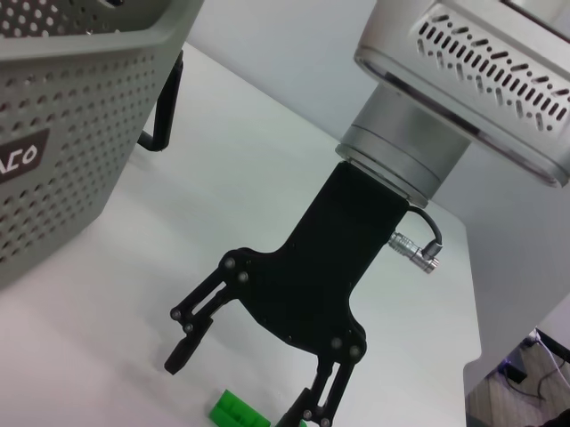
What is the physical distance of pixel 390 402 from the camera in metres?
0.391

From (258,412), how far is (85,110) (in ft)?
0.633

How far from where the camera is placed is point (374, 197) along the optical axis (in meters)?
0.259

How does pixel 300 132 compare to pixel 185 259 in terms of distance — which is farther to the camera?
pixel 300 132

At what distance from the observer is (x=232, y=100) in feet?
2.512

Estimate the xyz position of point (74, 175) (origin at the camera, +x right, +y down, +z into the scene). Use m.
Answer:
(-0.108, -0.022, 0.288)

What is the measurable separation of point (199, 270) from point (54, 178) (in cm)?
15.5

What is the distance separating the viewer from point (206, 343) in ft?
1.125

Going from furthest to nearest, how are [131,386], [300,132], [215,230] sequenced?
[300,132] > [215,230] > [131,386]

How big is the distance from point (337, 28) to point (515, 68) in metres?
0.664

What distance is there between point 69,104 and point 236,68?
69.1 centimetres

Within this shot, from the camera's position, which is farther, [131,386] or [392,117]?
[131,386]

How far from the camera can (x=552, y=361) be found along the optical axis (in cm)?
259.3

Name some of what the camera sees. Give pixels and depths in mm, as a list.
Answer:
- green block (239,412): 295 mm

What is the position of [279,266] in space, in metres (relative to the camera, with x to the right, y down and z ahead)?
(0.000, 0.025, 0.269)

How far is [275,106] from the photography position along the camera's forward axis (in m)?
0.856

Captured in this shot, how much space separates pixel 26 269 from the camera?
0.305m

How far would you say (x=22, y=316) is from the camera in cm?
29.0
